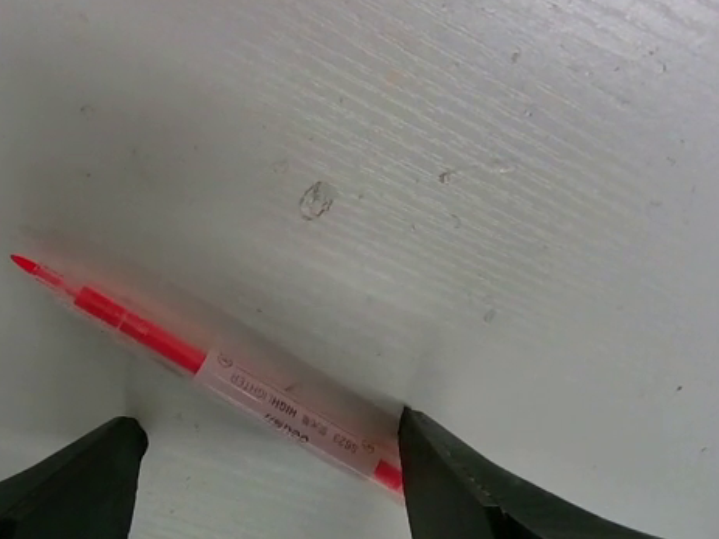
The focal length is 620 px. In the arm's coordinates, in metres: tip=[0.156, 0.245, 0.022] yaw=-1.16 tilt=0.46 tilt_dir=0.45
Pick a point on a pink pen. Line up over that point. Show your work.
Pink pen: pixel (230, 378)
Going straight down, the gripper lands at: (268, 426)
Offset right in the picture ≈ -0.008 m
Offset up in the picture ≈ 0.013 m
Picture right, in the arm's axes = (cos(yaw), sin(yaw)) = (cos(-1.16), sin(-1.16)) = (0.399, -0.917)
Picture up, in the arm's axes = (-sin(yaw), cos(yaw)) = (0.917, 0.399)
Move = offset right × picture right + offset up × picture up = -0.008 × (0.399, -0.917) + 0.013 × (0.917, 0.399) = (0.009, 0.013) m
New position = tip + move = (0.156, 0.245) + (0.009, 0.013) = (0.165, 0.258) m
Length of the move = √(0.009² + 0.013²) = 0.016 m
Lined up to begin with (within 0.02 m)? 0.016 < 0.02, so yes
